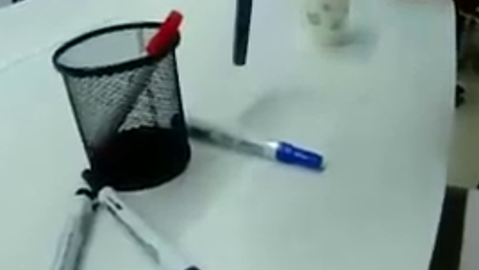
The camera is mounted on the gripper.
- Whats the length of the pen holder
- roughly 12.7 centimetres
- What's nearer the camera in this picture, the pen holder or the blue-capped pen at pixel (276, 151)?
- the pen holder
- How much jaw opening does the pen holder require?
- roughly 7.2 centimetres
